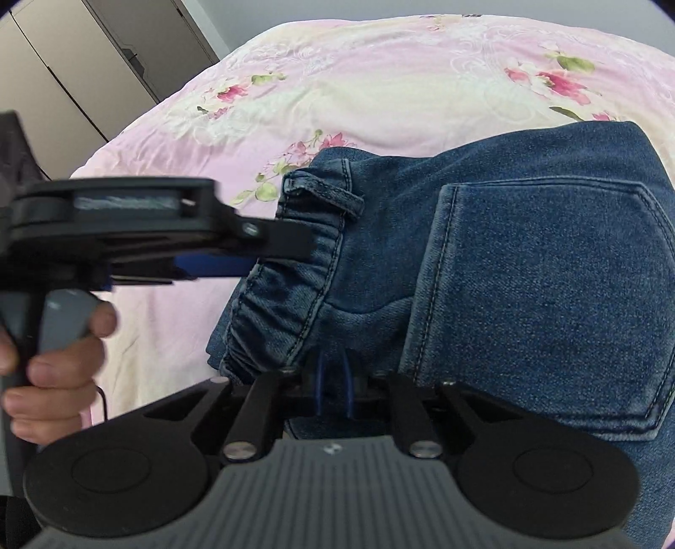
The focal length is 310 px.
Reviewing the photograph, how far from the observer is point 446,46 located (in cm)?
38.0

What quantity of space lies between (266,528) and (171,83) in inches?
121.25

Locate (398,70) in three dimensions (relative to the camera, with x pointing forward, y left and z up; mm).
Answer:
(374, -80, 312)

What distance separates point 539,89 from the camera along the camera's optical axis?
0.26 meters

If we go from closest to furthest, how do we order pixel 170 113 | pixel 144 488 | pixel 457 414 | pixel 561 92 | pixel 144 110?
1. pixel 144 488
2. pixel 457 414
3. pixel 561 92
4. pixel 170 113
5. pixel 144 110

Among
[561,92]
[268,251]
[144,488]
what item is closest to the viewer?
[144,488]

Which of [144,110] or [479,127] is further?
[144,110]

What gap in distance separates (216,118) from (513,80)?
1.445 ft

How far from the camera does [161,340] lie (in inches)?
11.01

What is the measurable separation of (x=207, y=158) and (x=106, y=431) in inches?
17.46

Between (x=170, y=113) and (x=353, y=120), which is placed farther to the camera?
(x=170, y=113)

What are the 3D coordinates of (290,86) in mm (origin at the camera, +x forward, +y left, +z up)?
(453, 89, 338)

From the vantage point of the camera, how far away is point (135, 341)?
0.955 ft

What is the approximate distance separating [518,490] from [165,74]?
10.189 feet

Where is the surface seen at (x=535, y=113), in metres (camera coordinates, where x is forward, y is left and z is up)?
(0.242, -0.197, 0.176)

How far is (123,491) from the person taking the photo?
3.9 centimetres

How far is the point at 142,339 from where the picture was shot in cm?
28.9

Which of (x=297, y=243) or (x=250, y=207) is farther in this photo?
(x=250, y=207)

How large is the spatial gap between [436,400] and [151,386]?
0.28 m

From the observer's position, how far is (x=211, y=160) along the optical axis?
1.327ft

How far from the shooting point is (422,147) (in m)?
0.27

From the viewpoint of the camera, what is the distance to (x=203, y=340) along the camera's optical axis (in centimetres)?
26.0

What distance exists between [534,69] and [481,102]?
13.6 centimetres
